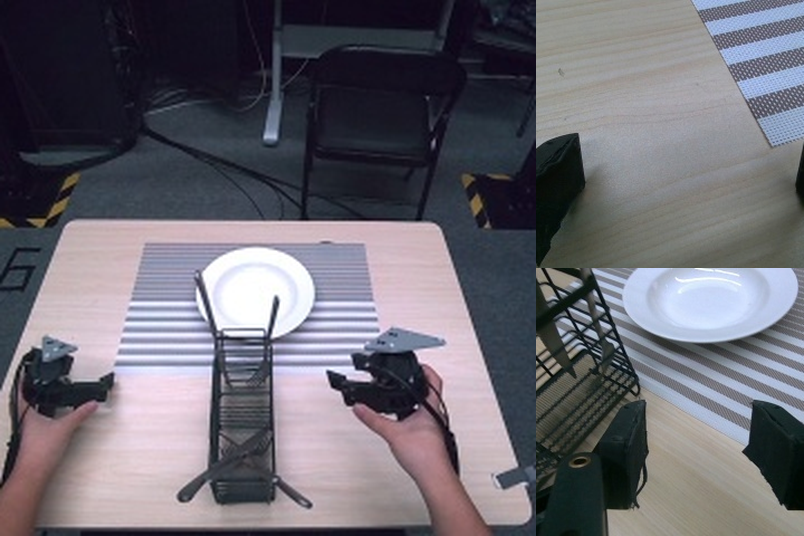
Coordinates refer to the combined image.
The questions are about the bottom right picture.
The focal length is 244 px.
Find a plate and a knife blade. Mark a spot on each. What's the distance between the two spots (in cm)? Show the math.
Plate: at (709, 298), depth ≈ 32.3 cm
Knife blade: at (552, 341), depth ≈ 20.9 cm
Difference across the image ≈ 17.4 cm
Depth difference = 32.3 − 20.9 = 11.4 cm
Straight-line distance = √(difference across the image² + depth difference²) = √(17.4² + 11.4²) = 20.8 cm
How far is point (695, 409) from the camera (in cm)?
24.0
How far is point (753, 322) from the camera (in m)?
0.26
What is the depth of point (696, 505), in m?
0.19
